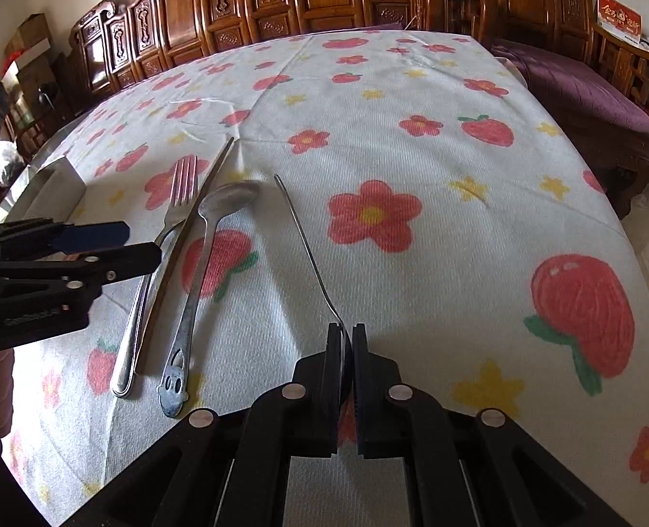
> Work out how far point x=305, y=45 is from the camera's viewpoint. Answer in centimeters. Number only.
42.6
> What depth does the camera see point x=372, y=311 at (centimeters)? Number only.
13.7
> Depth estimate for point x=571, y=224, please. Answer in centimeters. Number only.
14.2
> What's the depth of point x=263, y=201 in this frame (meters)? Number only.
0.192
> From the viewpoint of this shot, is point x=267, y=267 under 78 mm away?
no
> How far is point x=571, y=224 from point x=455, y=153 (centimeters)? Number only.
9.9
